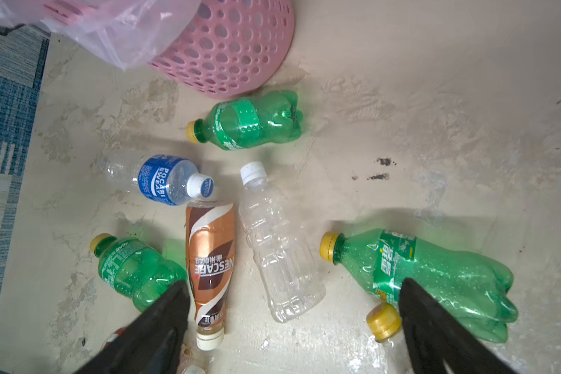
**Where is the pink perforated bin at 228,51 relative to the green bottle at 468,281 in the image, left or right?**
left

**in the photo, does the green bottle have to go down or up to get to the pink perforated bin at 228,51?**
up

